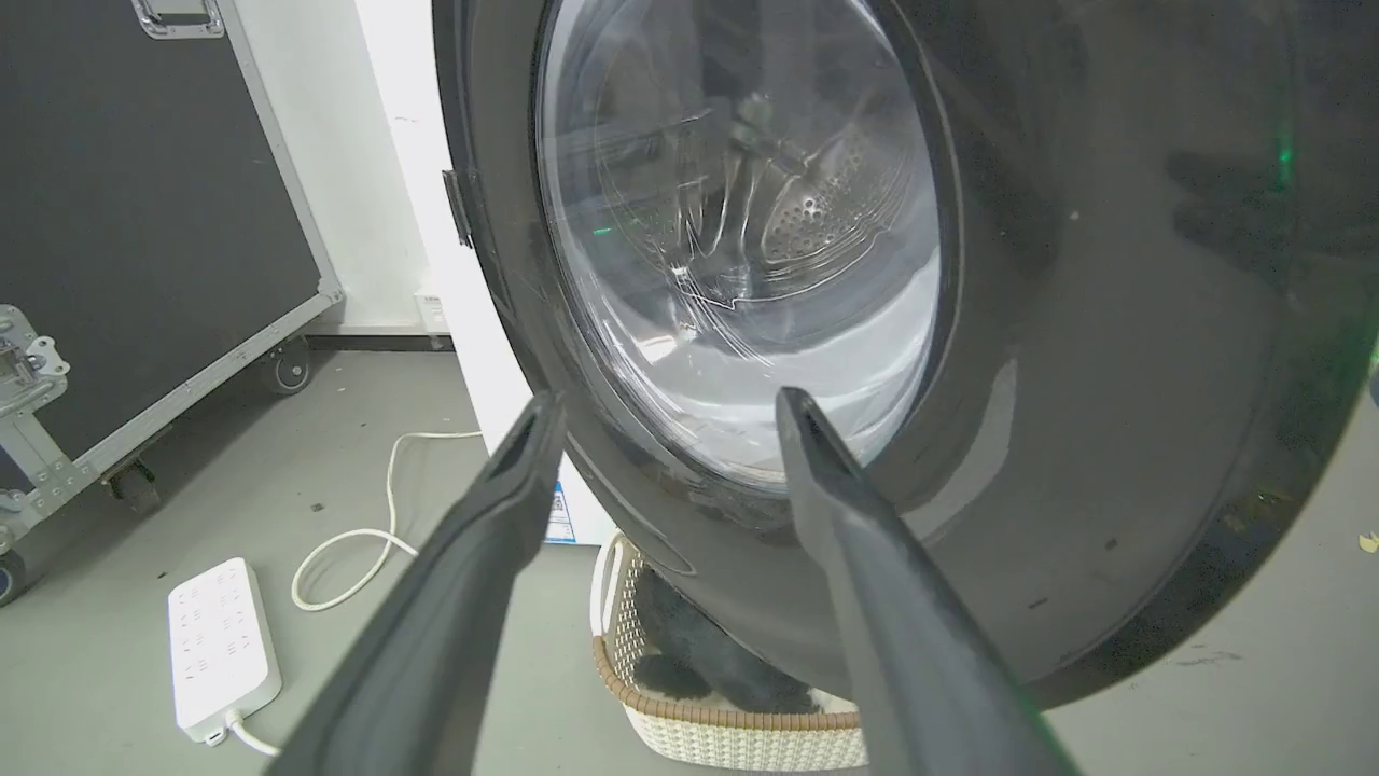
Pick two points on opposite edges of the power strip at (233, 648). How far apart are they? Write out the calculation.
Physical span ≈ 11.3 cm
Edge pixels: (171, 665), (269, 640)
Span in pixels = √((269 − 171)² + (665 − 640)²) = 101 px
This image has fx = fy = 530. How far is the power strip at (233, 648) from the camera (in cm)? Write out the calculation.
Distance = focal length × physical span / span in pixels = 530 × 11.3 / 101 = 59.3 cm
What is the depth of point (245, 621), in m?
0.613
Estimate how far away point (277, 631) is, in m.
0.630
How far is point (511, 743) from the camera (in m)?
0.506
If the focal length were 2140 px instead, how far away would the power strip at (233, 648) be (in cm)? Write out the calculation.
Distance = focal length × physical span / span in pixels = 2140 × 11.3 / 101 = 239.4 cm
